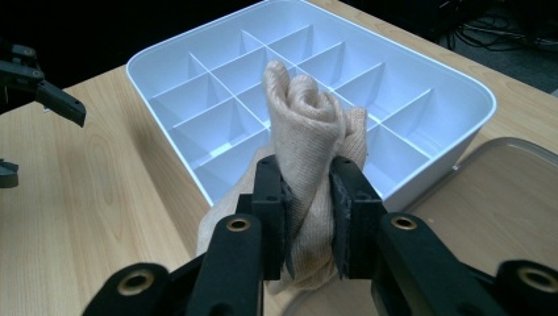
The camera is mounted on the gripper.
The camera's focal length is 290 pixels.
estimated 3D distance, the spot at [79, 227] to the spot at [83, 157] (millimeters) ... 103
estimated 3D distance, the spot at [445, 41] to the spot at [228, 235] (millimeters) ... 1808
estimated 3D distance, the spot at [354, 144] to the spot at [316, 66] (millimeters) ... 257
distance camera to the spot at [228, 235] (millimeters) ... 63
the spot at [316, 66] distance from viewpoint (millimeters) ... 339
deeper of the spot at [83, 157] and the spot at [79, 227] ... spot at [83, 157]
